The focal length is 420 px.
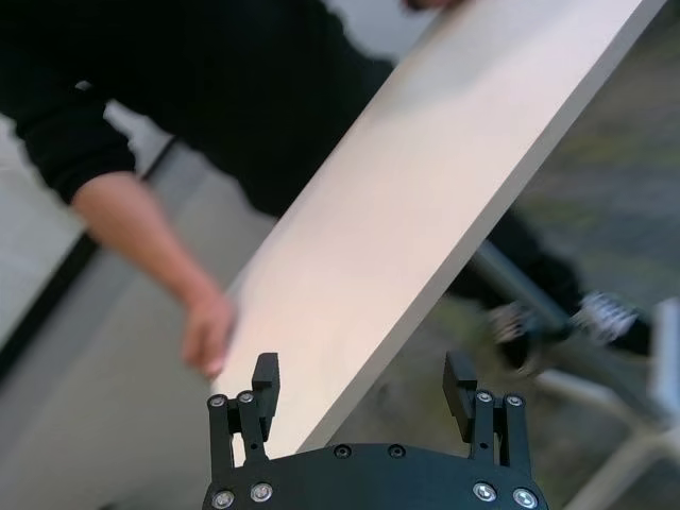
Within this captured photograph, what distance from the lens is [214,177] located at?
1.186m

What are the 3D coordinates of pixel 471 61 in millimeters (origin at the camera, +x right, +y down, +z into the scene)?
(140, -205, 428)

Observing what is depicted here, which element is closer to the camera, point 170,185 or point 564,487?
point 564,487

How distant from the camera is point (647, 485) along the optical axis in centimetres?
76.3

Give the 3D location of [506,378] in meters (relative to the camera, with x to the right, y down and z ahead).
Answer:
(0.456, 0.318, 1.106)

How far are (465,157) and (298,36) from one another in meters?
0.402

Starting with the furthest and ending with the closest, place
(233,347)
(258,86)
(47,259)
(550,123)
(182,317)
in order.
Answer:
(182,317)
(47,259)
(258,86)
(233,347)
(550,123)

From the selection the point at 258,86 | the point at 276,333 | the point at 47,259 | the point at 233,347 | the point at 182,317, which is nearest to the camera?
the point at 276,333

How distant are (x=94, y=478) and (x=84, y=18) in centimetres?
134.9

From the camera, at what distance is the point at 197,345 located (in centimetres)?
50.0

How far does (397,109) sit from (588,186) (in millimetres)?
990

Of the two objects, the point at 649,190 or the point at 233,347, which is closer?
the point at 233,347

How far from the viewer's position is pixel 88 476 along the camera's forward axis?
129.1 cm

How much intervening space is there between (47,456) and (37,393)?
0.710ft

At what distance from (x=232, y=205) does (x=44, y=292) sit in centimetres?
54.6

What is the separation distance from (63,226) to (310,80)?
821 millimetres

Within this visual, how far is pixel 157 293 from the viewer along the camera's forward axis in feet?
3.986

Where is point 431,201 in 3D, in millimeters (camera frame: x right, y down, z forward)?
(77, -46, 334)

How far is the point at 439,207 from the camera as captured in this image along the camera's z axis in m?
0.320

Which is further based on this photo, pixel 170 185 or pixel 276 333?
pixel 170 185

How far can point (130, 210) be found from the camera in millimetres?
525

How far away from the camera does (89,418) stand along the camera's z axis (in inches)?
48.88

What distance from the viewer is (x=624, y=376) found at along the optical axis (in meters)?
0.650
